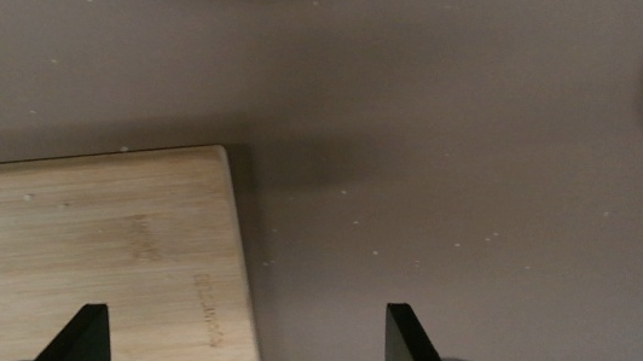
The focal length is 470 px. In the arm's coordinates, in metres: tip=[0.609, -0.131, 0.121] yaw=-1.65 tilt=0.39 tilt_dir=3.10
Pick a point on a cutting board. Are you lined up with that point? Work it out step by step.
Cutting board: pixel (1, 249)
Spot straight below the gripper: (256, 142)
Gap right in the image ≈ -0.160 m
Gap up in the image ≈ -0.061 m
Image right, in the arm's axes = (cos(yaw), sin(yaw)) = (cos(-1.65), sin(-1.65)) = (-0.079, -0.997)
Image up, in the arm's axes = (-sin(yaw), cos(yaw)) = (0.997, -0.079)
Move = gap right * image right + gap up * image up = -0.160 * (-0.079, -0.997) + (-0.061) * (0.997, -0.079) = (-0.048, 0.164) m
New position = tip + move = (0.609, -0.131) + (-0.048, 0.164) = (0.561, 0.033) m
Distance to move = sqrt((-0.048)^2 + 0.164^2) = 0.171 m
Lined up (within 0.02 m)? 0.171 >= 0.02, so no
